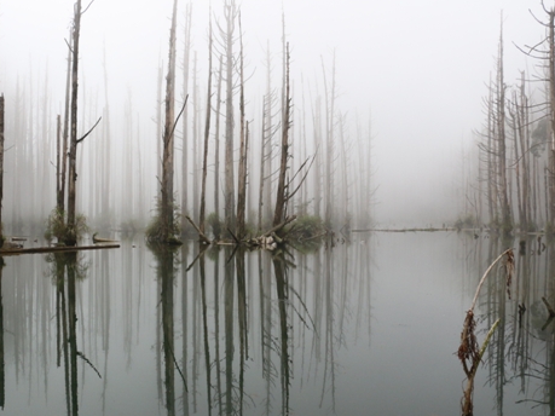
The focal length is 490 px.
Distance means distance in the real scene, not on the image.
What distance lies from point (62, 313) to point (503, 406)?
382 cm

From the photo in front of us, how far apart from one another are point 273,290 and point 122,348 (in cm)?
285

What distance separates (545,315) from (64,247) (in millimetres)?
10575

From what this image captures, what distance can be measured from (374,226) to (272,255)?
99.4ft

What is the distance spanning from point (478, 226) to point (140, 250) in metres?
25.8

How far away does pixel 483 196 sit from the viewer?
53.8 metres

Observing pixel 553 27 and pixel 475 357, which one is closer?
pixel 475 357

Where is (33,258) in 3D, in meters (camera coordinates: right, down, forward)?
(-5.23, 1.08, 10.17)

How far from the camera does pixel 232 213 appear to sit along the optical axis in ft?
60.8

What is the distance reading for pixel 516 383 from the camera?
300 centimetres

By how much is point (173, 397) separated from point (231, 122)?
58.4 feet

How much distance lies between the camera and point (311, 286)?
683 centimetres

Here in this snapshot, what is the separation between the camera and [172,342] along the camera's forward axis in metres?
3.70

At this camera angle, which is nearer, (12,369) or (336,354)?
(12,369)

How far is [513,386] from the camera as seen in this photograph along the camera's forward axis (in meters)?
2.96

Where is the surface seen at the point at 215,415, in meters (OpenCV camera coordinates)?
(-0.30, 1.01, 2.39)

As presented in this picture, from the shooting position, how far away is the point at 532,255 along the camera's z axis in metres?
12.3

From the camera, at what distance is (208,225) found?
66.5ft

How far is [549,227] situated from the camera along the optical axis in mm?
22435

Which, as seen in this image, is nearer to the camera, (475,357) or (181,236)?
(475,357)

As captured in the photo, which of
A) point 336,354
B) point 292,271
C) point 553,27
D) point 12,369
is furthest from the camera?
point 553,27

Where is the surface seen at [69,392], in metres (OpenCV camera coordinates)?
(-1.15, 1.02, 2.63)

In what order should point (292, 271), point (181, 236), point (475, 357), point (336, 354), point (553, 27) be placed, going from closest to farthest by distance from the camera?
point (475, 357) → point (336, 354) → point (292, 271) → point (553, 27) → point (181, 236)
